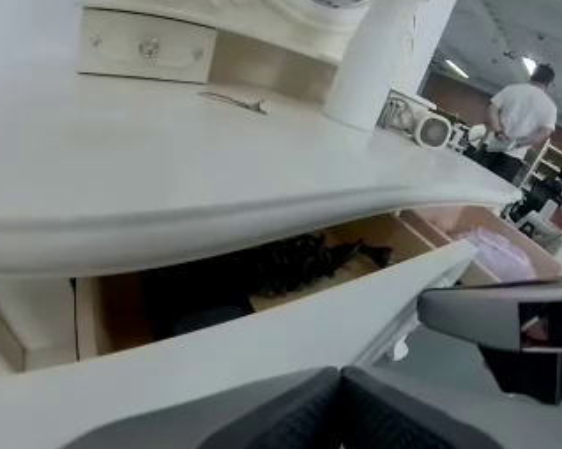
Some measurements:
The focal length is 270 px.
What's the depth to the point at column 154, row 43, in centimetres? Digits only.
28.4

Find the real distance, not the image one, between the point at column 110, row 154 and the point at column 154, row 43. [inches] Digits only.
9.5

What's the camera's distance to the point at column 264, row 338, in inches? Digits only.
4.7

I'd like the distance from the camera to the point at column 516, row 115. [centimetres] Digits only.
149.5

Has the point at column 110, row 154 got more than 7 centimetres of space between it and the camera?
yep

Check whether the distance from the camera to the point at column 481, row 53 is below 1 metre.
nope

